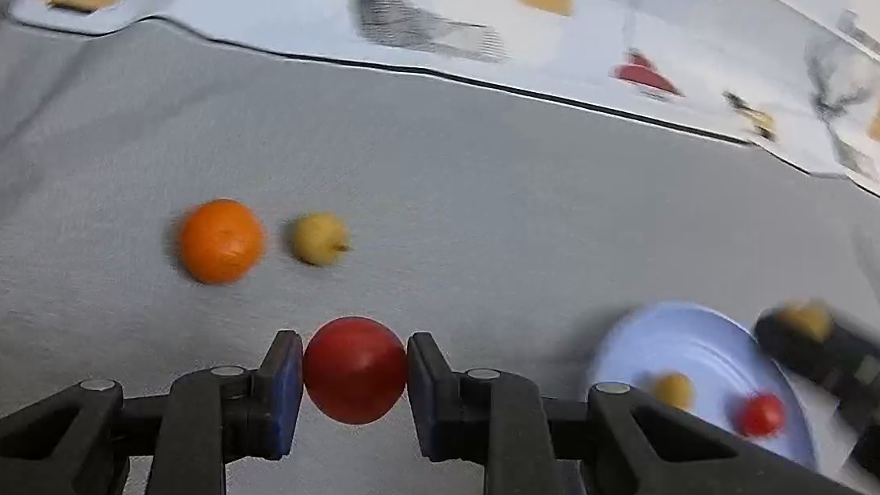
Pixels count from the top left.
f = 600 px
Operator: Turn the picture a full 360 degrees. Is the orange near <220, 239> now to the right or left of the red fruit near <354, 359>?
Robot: left
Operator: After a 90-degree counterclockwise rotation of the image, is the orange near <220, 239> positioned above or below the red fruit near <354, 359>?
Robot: below
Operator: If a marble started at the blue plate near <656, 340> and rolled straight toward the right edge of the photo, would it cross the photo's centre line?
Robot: no
